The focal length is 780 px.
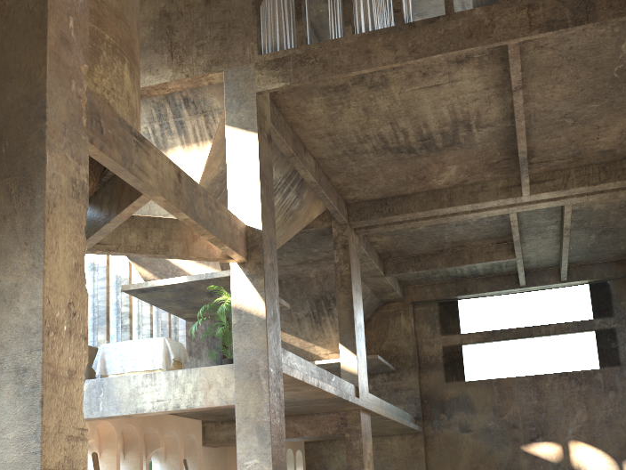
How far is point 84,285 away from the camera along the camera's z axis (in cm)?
675

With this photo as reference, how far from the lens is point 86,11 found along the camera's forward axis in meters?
7.63

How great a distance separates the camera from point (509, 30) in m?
13.3

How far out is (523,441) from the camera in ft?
88.2

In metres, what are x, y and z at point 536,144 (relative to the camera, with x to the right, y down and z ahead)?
(5.15, -2.05, 18.35)

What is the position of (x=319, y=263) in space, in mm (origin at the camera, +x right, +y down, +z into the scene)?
(209, 907, 24326)

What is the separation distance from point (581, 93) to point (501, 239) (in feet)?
29.8

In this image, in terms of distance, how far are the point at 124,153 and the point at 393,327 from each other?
813 inches

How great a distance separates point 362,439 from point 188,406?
707 centimetres

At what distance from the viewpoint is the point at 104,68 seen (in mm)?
9848

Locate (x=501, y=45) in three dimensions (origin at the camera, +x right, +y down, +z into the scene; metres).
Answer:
(3.36, -3.32, 14.43)

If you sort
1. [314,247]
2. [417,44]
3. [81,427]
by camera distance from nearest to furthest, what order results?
[81,427] → [417,44] → [314,247]

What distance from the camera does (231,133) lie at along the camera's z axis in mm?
14248

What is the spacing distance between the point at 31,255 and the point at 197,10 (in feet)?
32.5

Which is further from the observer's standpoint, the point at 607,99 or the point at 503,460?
the point at 503,460

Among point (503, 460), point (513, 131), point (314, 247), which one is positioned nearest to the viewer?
point (513, 131)

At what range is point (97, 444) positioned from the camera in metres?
15.8

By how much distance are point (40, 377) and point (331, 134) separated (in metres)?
12.1

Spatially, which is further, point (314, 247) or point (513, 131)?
point (314, 247)

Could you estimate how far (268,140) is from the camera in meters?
14.6

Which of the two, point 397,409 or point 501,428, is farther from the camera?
point 501,428

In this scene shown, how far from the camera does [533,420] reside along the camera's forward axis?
2702 centimetres

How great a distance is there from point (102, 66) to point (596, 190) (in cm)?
1382
